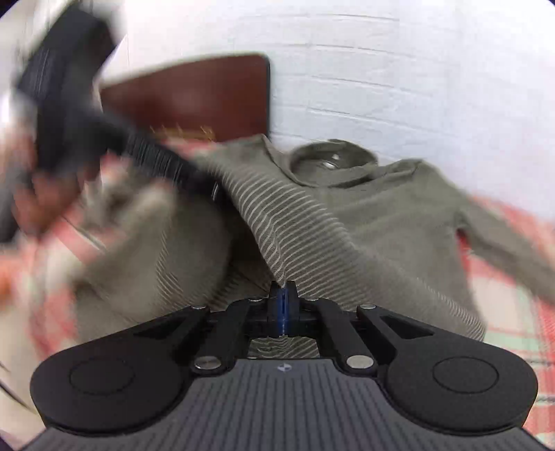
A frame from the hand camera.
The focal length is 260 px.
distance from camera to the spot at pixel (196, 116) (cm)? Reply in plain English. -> The spot at pixel (196, 116) is at a depth of 66.5 cm.
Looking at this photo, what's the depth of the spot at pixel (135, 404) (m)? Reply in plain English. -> Measured from the camera, the spot at pixel (135, 404) is 0.039 m away.
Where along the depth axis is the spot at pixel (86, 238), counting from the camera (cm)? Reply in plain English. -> Along the camera's viewing axis, the spot at pixel (86, 238) is 34.1 cm out.
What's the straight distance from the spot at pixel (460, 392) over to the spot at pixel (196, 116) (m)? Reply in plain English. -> A straight line from the spot at pixel (460, 392) to the spot at pixel (196, 116) would be 0.773 m long.
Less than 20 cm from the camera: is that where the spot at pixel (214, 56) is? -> no
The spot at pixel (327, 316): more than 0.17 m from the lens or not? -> no
